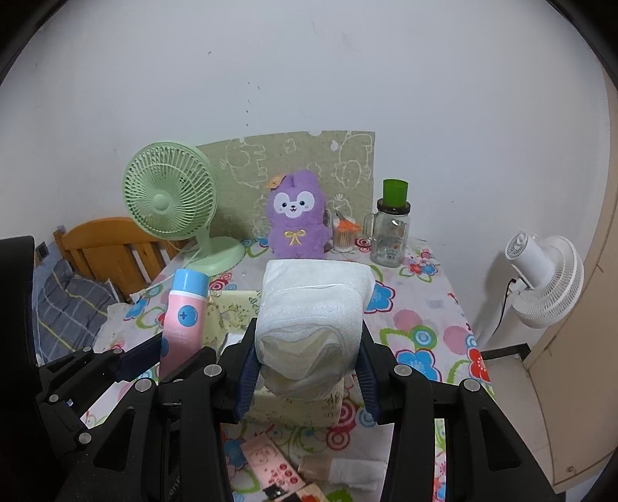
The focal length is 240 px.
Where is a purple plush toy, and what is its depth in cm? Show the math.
Position in the image: (294, 206)
Endpoints: (268, 217), (323, 212)
Apparent size = √((323 − 268)² + (217 − 212)²) = 55 px
Physical size ≈ 12.6 cm
Distance from the camera = focal length × physical size / apparent size = 240 × 12.6 / 55 = 55.0 cm
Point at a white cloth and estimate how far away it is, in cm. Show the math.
Position in the image: (314, 302)
Endpoints: (257, 320), (360, 335)
Apparent size = √((360 − 257)² + (335 − 320)²) = 104 px
Physical size ≈ 4.5 cm
Distance from the camera = focal length × physical size / apparent size = 240 × 4.5 / 104 = 10.4 cm
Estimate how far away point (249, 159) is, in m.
0.547
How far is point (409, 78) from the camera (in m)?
0.384
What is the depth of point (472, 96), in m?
0.369
